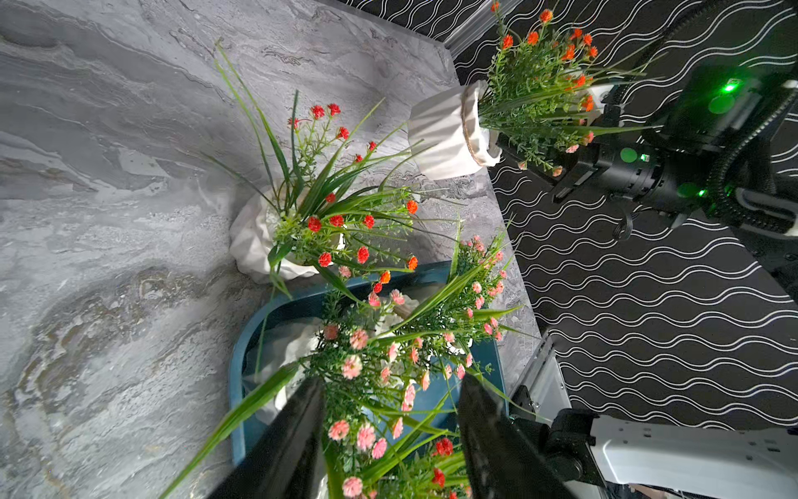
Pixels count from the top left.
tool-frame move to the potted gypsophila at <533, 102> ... 137 millimeters to the right / 75 millimeters up / 237 millimeters forward
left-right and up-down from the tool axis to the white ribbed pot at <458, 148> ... 72 millimeters to the right / 31 millimeters up
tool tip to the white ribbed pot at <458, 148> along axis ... 257 millimeters
